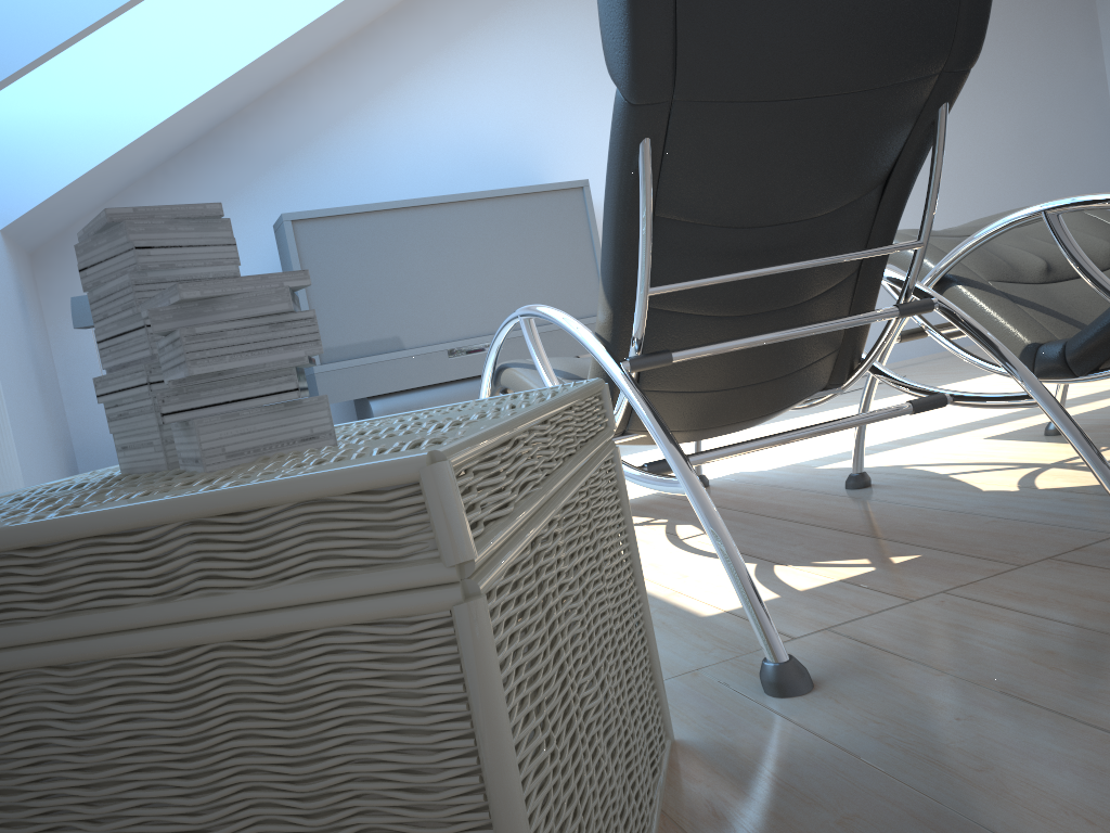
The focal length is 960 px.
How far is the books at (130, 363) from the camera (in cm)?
114.2
